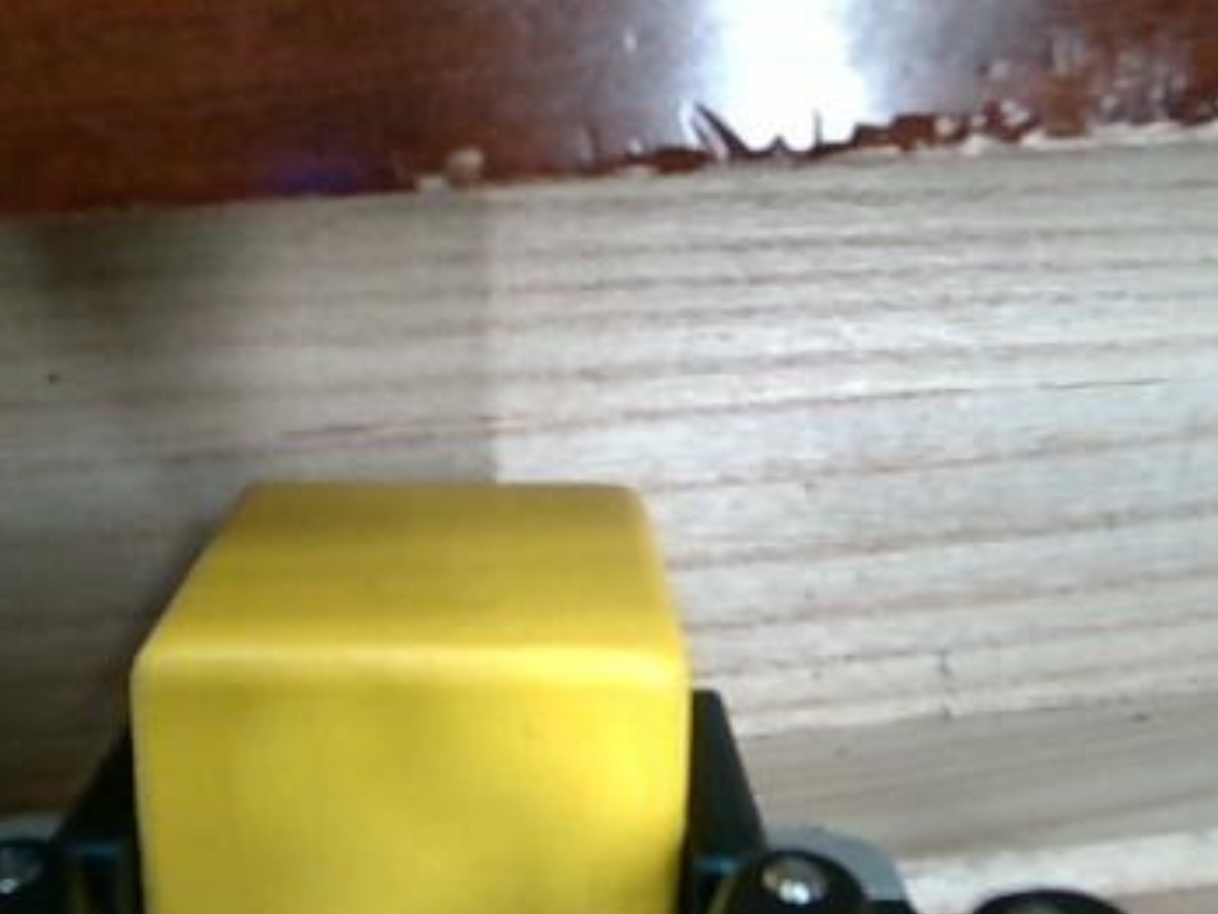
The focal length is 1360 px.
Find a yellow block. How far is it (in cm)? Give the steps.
Location: (411, 691)
Opposite edges: (141, 794), (684, 794)
Span in pixels = 684 − 141 = 543 px
Real span ≈ 5.0 cm
Depth = focal length × real span ÷ span in pixels = 1360 × 5.0 ÷ 543 = 12.5 cm
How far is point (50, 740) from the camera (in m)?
0.21
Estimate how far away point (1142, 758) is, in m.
0.21
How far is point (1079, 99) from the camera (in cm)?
12.3
